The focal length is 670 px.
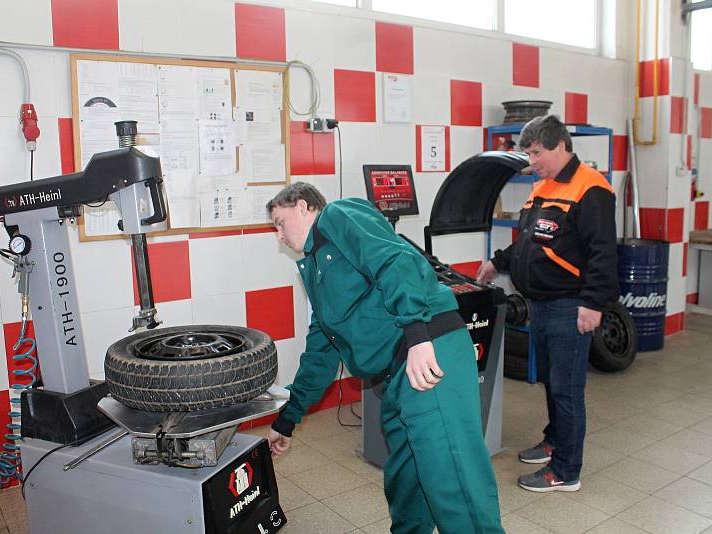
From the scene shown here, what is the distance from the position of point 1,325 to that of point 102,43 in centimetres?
145

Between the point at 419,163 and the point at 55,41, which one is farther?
the point at 419,163

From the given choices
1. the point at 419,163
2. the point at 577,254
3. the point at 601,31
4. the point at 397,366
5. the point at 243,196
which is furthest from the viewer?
the point at 601,31

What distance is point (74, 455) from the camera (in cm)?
222

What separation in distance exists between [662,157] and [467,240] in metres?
2.08

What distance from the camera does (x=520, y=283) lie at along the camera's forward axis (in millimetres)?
3236

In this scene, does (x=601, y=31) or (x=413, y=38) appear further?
(x=601, y=31)

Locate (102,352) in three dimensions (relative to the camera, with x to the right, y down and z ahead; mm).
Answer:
(-1301, 439, 3411)

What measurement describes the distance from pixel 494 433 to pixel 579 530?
0.79 m

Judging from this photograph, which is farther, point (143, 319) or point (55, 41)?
point (55, 41)

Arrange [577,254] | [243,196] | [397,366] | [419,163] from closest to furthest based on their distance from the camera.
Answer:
[397,366] < [577,254] < [243,196] < [419,163]

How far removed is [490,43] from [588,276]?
2510 millimetres

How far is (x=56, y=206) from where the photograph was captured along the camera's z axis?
2235 millimetres

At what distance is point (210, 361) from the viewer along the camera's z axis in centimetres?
198

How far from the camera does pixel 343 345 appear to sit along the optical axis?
7.30 feet

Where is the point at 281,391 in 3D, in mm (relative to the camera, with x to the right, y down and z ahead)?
(-255, 426, 2286)

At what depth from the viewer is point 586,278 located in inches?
119

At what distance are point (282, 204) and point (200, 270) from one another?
5.26 ft

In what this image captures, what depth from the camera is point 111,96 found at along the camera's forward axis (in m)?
3.30

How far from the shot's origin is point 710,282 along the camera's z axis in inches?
263

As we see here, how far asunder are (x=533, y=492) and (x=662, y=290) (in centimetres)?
296

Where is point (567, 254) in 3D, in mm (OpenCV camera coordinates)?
(968, -57, 3089)

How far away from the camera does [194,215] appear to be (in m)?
3.62
